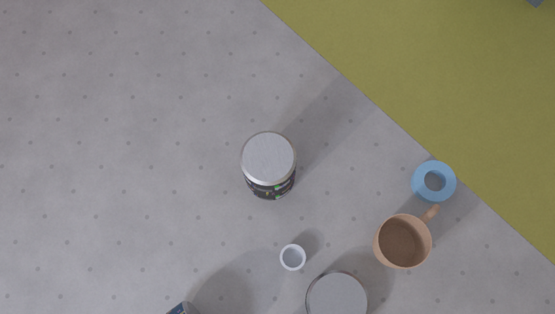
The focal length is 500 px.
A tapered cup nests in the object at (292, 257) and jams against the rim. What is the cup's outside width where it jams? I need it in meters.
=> 0.029 m
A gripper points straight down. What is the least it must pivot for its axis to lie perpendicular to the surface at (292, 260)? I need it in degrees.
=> 0°
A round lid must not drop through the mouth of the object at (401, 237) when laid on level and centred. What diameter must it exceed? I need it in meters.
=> 0.068 m
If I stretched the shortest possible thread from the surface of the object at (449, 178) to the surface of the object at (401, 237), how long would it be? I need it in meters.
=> 0.014 m
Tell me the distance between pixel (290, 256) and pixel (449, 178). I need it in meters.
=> 0.255 m
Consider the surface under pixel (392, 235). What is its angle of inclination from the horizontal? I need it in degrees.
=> 0°
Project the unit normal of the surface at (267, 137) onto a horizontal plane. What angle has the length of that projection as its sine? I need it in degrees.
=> 0°
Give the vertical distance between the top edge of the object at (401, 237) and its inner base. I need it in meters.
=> 0.063 m
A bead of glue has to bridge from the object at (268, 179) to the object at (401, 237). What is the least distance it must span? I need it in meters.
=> 0.132 m
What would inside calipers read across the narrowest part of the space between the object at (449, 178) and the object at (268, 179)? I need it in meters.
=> 0.172 m
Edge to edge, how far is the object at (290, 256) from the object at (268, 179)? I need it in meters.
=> 0.069 m
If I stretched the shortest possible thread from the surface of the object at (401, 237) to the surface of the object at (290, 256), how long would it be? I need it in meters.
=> 0.094 m
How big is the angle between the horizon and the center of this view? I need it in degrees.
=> 74°
